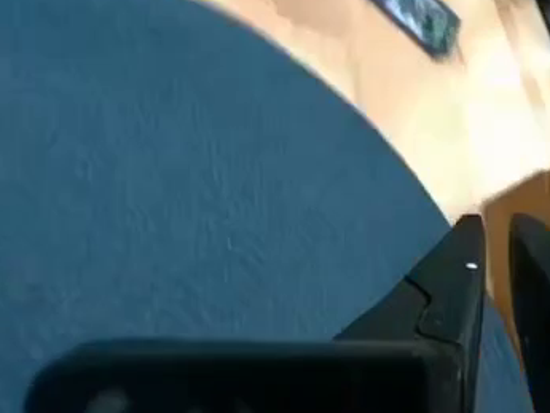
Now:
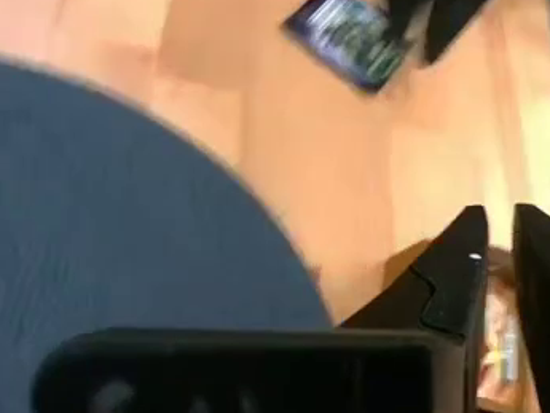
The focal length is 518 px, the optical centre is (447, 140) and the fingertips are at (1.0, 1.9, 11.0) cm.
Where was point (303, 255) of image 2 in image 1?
[424, 185]
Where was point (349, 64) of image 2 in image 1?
[419, 31]
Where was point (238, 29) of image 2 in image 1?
out of view
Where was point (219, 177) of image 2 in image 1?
[347, 114]
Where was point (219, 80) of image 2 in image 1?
[325, 28]
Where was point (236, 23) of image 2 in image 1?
out of view
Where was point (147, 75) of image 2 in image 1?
[271, 15]
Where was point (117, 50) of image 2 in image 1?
out of view
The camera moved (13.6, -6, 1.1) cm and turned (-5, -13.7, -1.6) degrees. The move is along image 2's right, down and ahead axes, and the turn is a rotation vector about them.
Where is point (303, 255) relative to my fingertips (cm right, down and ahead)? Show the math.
Same point in image 1: (424, 185)
Lens distortion: small
Without the rotation = (424, 185) rotated by (5, 13.7, 1.6) degrees = (548, 141)
Shift in x = 548 - 303 = 245 px
Pixels from centre = 548 - 447 = 101 px
Depth = (focal length × move right - pixels from centre × move ahead) / shift = (518 × 13.6 - 101 × 1.1) / 245 = (7044.8 - 111.1) / 245 = 6933.7 / 245 = 28.3 cm
Right of the camera = (x - centre x) × depth / focal length = (303 - 447) × 28.3 / 518 = -7.9 cm
Down from the camera = (y - centre y) × depth / focal length = (255 - 140) × 28.3 / 518 = 6.3 cm
From the fingertips = (right, down, depth) - fingertips = (-7.9, 6.3, 28.3) - (1.0, 1.9, 11.0) = (-8.9, 4.4, 17.3) cm
Between the fingers? no
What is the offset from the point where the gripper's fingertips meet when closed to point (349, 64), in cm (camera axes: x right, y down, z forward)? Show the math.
Same point in image 1: (419, 31)
Lens distortion: small
Without the rotation = (419, 31) rotated by (5, 13.7, 1.6) degrees = (549, -19)
Shift in x = 549 - 349 = 200 px
Pixels from centre = 549 - 447 = 102 px
Depth = (focal length × move right - pixels from centre × move ahead) / shift = (518 × 13.6 - 102 × 1.1) / 200 = (7044.8 - 112.2) / 200 = 6932.6 / 200 = 34.7 cm
Right of the camera = (x - centre x) × depth / focal length = (349 - 447) × 34.7 / 518 = -6.6 cm
Down from the camera = (y - centre y) × depth / focal length = (64 - 140) × 34.7 / 518 = -5.1 cm
From the fingertips = (right, down, depth) - fingertips = (-6.6, -5.1, 34.7) - (1.0, 1.9, 11.0) = (-7.6, -7.0, 23.7) cm
Between the fingers? no
